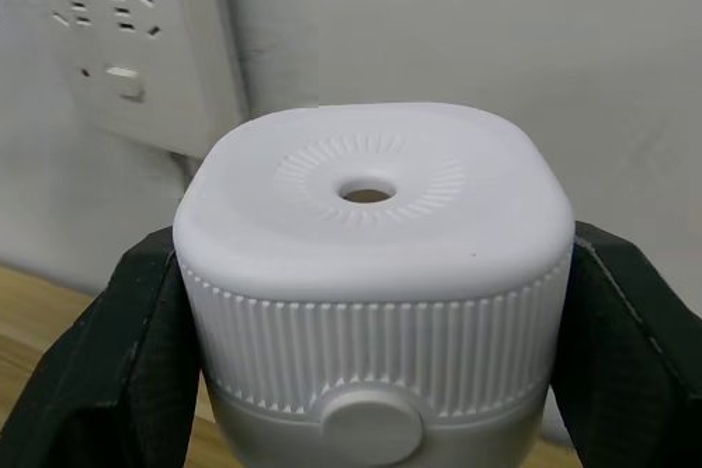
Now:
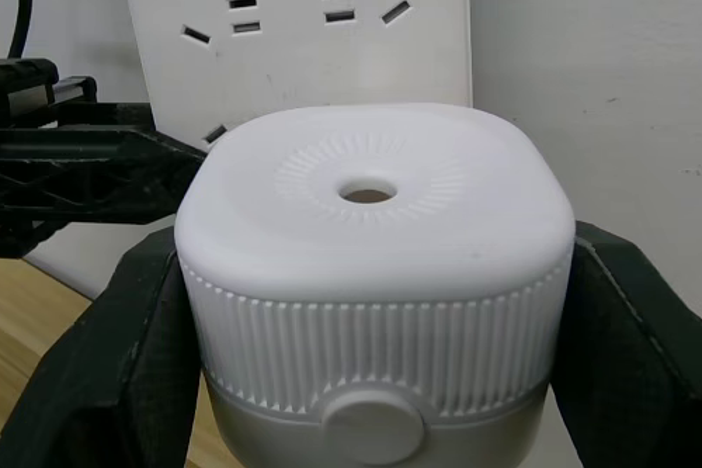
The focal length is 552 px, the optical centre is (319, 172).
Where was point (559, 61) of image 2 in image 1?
out of view
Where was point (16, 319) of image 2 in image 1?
[4, 319]
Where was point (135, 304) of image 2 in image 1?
on the gripper
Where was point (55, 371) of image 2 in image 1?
on the gripper
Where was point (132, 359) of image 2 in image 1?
on the gripper
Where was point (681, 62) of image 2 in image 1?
out of view
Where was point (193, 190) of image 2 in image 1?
on the gripper
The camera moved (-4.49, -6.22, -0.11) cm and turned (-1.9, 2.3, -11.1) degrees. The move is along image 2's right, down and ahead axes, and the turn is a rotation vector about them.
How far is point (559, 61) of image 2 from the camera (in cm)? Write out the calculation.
Match in image 1: out of view, so can't triangulate
Depth by eye ≈ 17.5 cm
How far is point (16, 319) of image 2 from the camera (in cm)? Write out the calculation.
Match in image 1: (4, 319)
Lens distortion: small
Without the rotation = (4, 319) rotated by (1.9, -2.3, 11.1) degrees = (-45, 237)
Parallax in y = 237 - 319 = -82 px
Pixels from centre = 237 - 172 = 65 px
Depth = (focal length * move down - pixels from centre * move ahead) / parallax = (552 * (-6.22) - 65 * (-0.11)) / (-82) = (-3433.44 - (-7.15)) / (-82) = -3426.29 / (-82) = 41.8 cm
